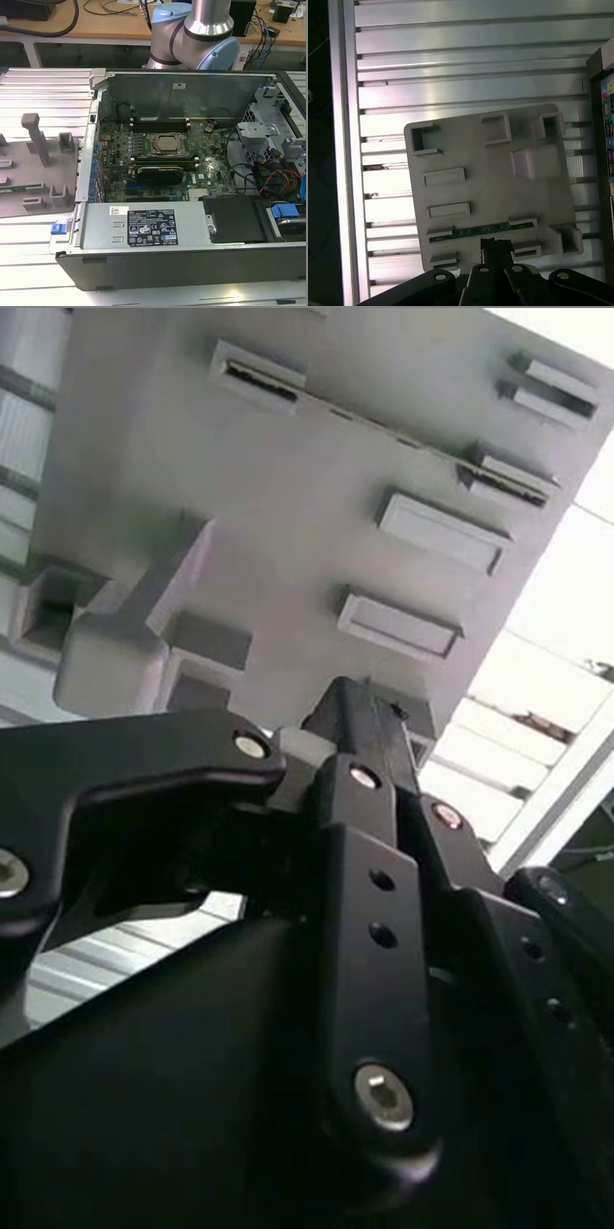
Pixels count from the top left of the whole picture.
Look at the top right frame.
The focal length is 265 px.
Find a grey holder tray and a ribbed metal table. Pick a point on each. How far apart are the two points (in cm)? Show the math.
Grey holder tray: pixel (487, 187), depth ≈ 36.0 cm
Ribbed metal table: pixel (468, 46), depth ≈ 37.6 cm
Difference across the image ≈ 20.0 cm
Depth difference = 37.6 − 36.0 = 1.6 cm
Straight-line distance = √(difference across the image² + depth difference²) = √(20.0² + 1.6²) = 20.1 cm
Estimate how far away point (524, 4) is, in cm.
37.9
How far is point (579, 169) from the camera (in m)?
0.372
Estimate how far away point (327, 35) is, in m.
1.177
